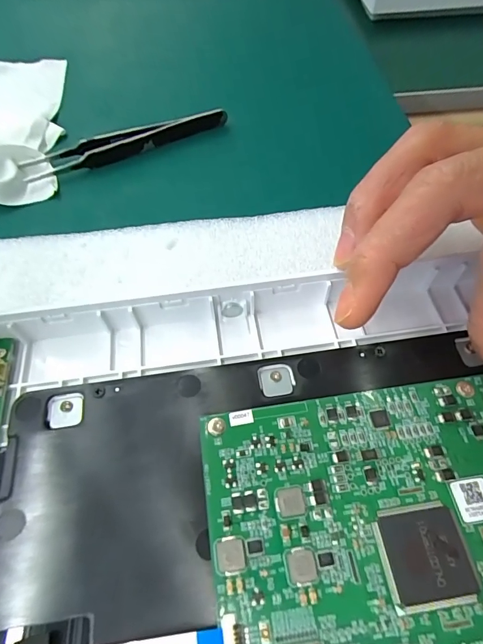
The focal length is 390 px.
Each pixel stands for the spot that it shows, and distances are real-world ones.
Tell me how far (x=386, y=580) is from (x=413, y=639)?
0.48 inches

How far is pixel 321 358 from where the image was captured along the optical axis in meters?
0.136

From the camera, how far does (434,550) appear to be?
0.331 feet

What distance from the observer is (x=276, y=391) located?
0.132m

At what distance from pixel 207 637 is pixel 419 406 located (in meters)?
0.084

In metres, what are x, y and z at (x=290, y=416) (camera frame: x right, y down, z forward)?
(0.015, 0.029, 0.121)

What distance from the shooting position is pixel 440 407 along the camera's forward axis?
121 millimetres

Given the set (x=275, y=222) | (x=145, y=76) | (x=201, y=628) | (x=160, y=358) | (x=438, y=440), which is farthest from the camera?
(x=145, y=76)

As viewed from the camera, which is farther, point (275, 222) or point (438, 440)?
point (275, 222)

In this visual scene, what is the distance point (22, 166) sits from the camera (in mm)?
211

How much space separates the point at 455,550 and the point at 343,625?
0.034 m

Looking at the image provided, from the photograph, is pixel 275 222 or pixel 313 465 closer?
pixel 313 465

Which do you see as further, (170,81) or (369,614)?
(170,81)

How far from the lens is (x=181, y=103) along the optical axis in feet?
1.695

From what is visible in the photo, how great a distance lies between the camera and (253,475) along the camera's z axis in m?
0.112

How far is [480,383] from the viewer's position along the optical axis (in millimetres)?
126

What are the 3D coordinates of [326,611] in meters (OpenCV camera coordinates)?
(0.021, 0.070, 0.096)

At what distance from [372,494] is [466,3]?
1.543 feet

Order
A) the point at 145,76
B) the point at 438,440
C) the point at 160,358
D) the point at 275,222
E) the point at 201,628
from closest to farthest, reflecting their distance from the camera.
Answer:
the point at 201,628, the point at 438,440, the point at 160,358, the point at 275,222, the point at 145,76

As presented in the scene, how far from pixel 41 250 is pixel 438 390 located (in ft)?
0.548

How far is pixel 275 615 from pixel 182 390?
6.6 centimetres

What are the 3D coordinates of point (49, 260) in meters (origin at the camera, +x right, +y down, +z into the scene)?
(-0.083, -0.027, 0.172)

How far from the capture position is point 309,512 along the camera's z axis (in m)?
0.107
